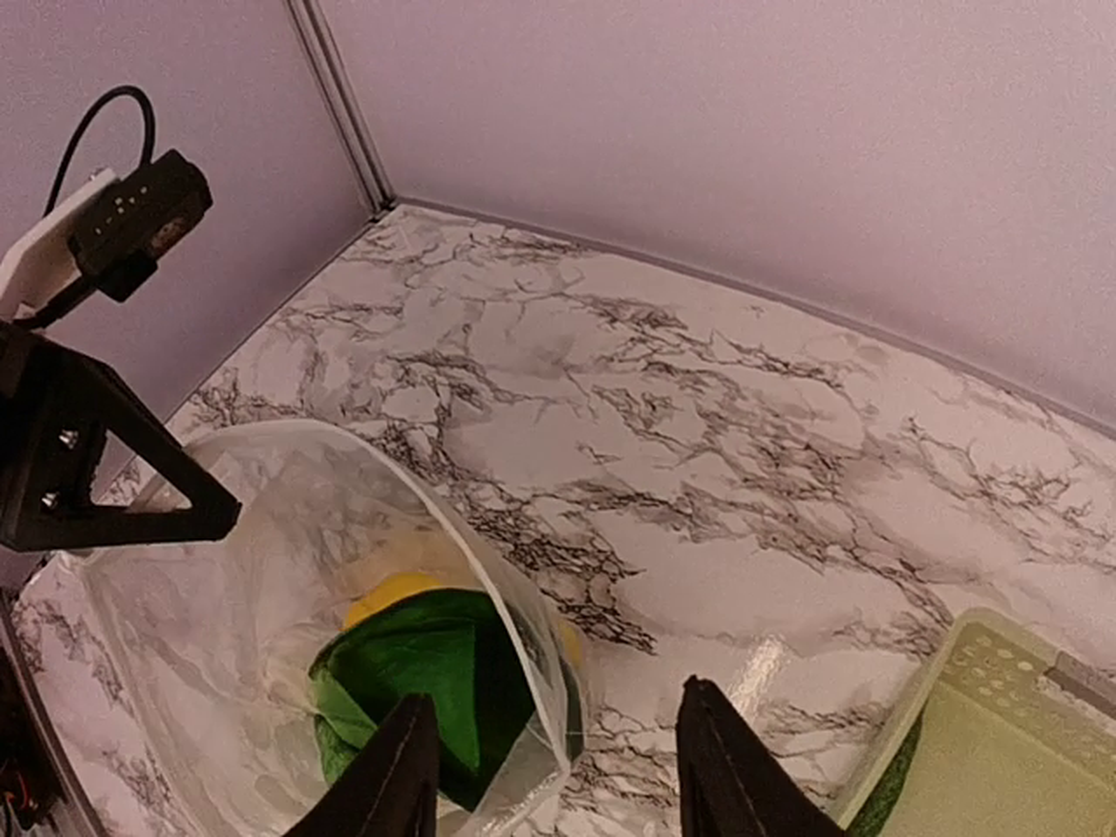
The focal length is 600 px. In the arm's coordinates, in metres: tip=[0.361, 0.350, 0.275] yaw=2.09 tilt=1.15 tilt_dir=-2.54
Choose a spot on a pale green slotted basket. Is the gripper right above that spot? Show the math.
Pale green slotted basket: pixel (1013, 759)
Spot straight below the gripper: (636, 795)
Error right in the image ~ 0.235 m
Error up in the image ~ -0.028 m (as if seen from straight overhead; perspective puts the point's pixel above the landing spot)
Image right, in the arm's axes = (cos(yaw), sin(yaw)) = (cos(2.09), sin(2.09)) = (-0.496, 0.868)
Image up, in the arm's axes = (-sin(yaw), cos(yaw)) = (-0.868, -0.496)
Move = error right * image right + error up * image up = 0.235 * (-0.496, 0.868) + (-0.028) * (-0.868, -0.496) = (-0.092, 0.218) m
Target = tip + move = (0.361, 0.350) + (-0.092, 0.218) = (0.269, 0.568) m
Distance to move = sqrt((-0.092)**2 + 0.218**2) = 0.237 m
Lined up (within 0.02 m)? 0.237 >= 0.02, so no
